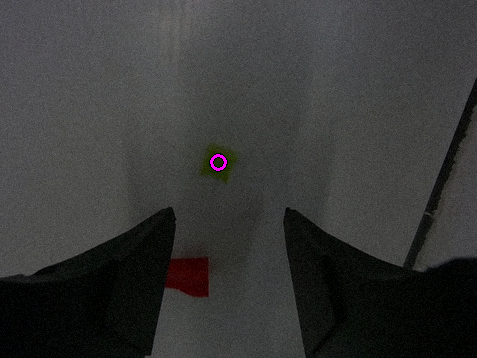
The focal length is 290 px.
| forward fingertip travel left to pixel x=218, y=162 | 1.0 inches. |
